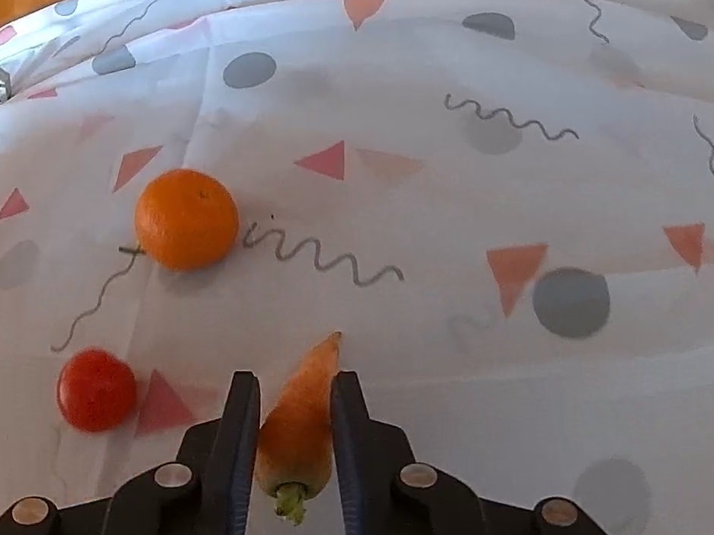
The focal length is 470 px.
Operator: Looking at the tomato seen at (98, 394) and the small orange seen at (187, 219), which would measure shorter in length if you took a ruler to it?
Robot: tomato
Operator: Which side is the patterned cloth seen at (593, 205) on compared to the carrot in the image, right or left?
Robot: right
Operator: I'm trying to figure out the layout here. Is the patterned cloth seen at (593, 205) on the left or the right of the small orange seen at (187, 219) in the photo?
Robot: right
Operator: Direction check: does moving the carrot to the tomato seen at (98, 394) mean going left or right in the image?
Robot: left
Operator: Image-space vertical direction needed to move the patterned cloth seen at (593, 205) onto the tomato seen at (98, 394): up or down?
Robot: down
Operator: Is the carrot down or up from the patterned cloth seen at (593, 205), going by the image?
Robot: down
